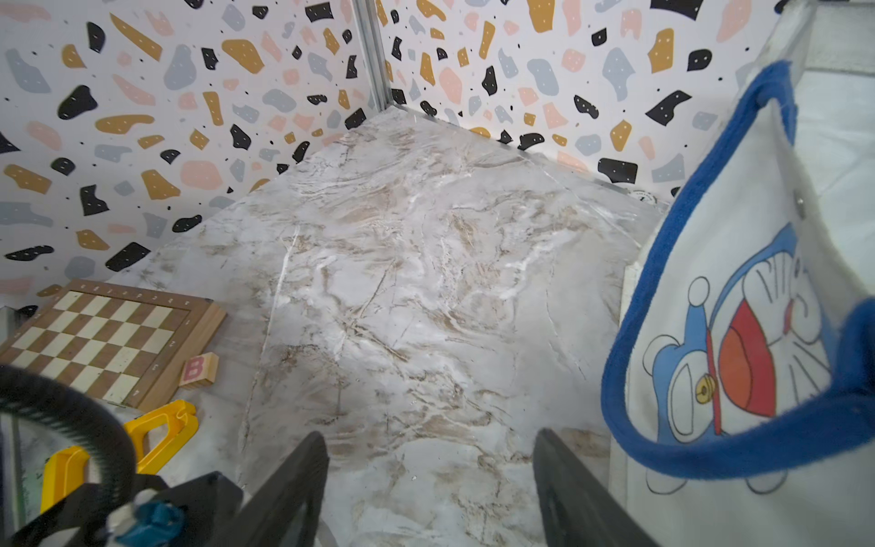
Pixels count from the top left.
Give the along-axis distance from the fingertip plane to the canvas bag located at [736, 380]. About 6.4 cm, forward only.
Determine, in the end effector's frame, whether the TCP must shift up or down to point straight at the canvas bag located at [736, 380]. It's down in the gripper's frame.
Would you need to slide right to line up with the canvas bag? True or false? True.
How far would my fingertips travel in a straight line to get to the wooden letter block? It measures 35.1 cm.
